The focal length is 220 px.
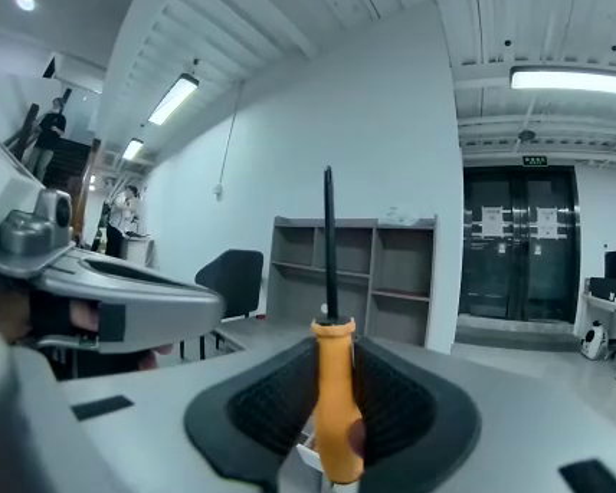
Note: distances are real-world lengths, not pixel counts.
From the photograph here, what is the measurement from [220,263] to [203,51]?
2.078m

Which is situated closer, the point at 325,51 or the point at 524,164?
the point at 325,51

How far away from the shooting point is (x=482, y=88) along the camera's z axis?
1380 mm

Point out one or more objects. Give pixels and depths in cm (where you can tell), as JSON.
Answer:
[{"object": "orange handle", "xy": [333, 397], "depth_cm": 10.1}, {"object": "thin black shaft", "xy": [328, 243]}]

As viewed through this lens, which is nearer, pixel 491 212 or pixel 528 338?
pixel 528 338

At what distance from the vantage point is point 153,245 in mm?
3396

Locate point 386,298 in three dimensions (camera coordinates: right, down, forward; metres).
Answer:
(0.357, 0.244, 0.947)

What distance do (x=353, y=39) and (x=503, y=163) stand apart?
2.905 m

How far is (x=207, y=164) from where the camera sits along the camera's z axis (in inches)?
88.18

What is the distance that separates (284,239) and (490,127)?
2.600 meters

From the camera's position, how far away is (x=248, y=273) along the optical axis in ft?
4.258

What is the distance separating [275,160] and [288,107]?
446 millimetres

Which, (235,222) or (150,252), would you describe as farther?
(150,252)

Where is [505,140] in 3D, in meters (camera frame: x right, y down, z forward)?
(2.647, -1.452, 2.015)

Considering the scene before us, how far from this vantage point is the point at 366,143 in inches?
41.58

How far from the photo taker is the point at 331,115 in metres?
1.217

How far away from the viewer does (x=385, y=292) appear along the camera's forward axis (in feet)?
2.744

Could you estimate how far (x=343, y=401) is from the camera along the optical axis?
0.100 meters
